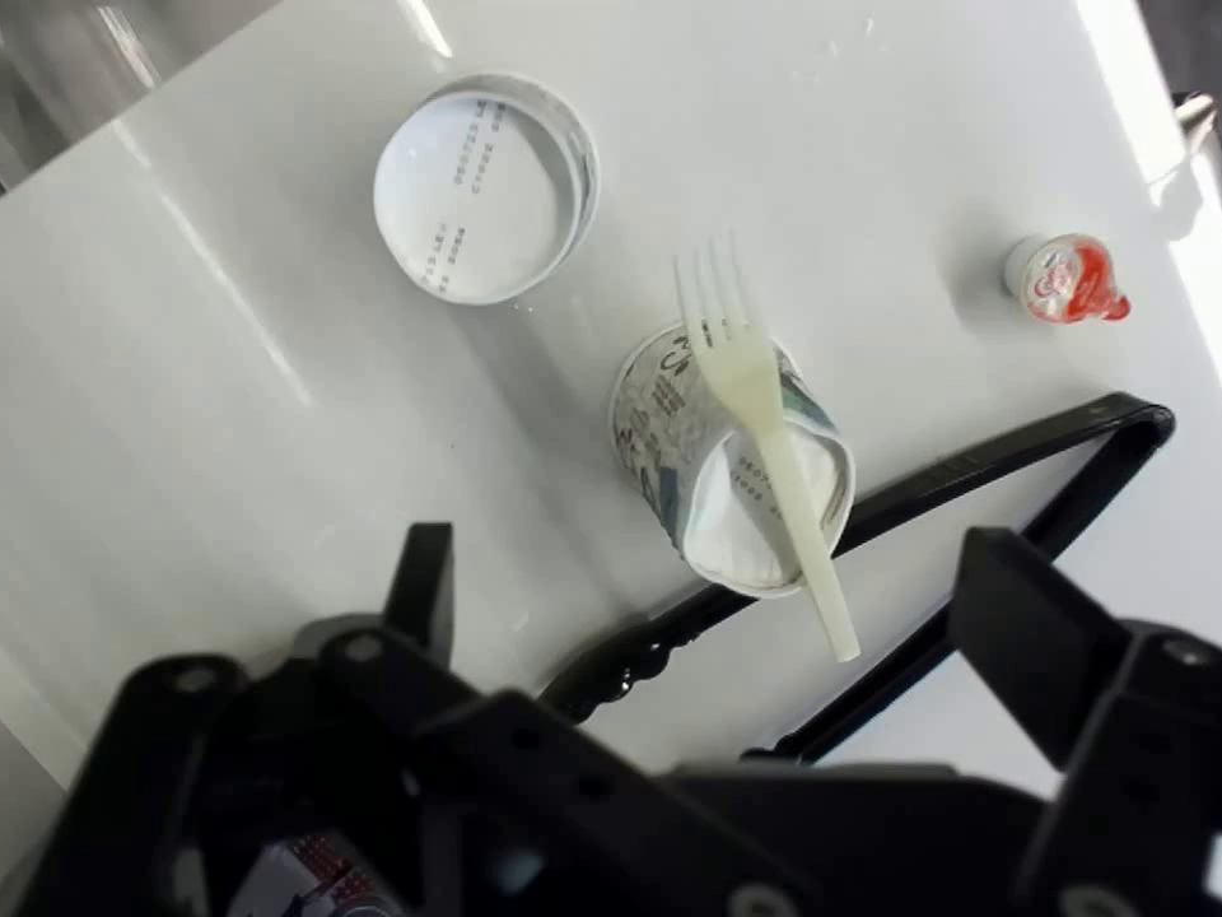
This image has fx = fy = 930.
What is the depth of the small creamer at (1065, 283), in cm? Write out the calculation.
Actual span ≈ 3.5 cm
Opposite edges: (1063, 234), (1068, 324)
Span in pixels = √((1068 − 1063)² + (324 − 234)²) = 90 px
Depth = focal length × actual span / span in pixels = 930 × 3.5 / 90 = 36.2 cm
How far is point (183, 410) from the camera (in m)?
0.415
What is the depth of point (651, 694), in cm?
45.6
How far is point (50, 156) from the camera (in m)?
0.384
